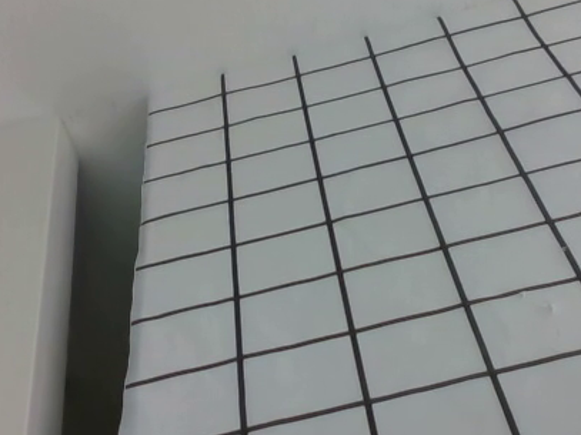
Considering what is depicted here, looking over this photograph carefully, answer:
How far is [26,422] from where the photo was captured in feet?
0.764

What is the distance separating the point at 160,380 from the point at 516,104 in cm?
15.4

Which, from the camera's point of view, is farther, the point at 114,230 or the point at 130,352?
the point at 114,230

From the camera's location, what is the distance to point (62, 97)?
343mm

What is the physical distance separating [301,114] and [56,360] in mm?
125

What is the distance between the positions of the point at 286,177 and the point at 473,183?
0.209 feet

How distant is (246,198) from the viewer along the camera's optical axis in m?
0.294

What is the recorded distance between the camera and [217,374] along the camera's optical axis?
240 mm

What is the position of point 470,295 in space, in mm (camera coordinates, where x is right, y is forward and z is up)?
(51, 244, -22)

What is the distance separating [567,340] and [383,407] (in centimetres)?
5.2

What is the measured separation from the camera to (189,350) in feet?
0.816

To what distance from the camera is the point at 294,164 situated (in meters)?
0.302

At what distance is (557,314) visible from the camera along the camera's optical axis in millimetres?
232

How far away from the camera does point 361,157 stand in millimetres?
297

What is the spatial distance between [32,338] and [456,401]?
12.5cm

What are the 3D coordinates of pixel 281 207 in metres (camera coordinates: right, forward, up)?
(-0.003, 0.286, 0.003)

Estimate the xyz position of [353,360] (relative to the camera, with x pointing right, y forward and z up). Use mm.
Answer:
(17, 234, -39)

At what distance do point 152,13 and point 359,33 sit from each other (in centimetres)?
8.0

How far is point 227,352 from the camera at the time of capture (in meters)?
0.245

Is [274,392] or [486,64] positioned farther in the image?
[486,64]
